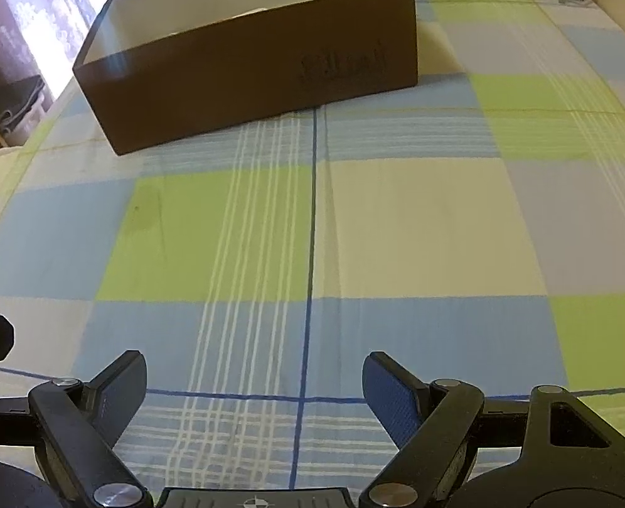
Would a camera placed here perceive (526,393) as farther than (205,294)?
No

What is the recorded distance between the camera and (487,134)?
420mm

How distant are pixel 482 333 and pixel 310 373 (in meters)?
0.12

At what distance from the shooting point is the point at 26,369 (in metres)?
0.32

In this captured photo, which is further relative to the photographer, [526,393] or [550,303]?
[550,303]

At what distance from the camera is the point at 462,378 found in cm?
28.0

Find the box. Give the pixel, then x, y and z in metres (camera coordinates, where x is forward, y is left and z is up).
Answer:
(256,77), at (0.440, 0.052, 0.174)

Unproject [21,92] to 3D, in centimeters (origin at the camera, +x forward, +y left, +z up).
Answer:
(165.5, 123.6, 70.4)

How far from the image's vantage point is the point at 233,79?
436 millimetres

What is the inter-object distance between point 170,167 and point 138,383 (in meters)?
0.37

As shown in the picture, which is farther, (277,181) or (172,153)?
(172,153)

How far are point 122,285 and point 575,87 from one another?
0.52 m

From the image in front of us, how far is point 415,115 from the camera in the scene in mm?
451

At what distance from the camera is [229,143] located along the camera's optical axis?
465 mm

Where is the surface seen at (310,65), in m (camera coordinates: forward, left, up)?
(0.441, -0.001, 0.186)

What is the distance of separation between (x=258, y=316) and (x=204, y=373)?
56 mm

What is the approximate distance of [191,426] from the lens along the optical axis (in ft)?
0.93

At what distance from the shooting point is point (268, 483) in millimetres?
254
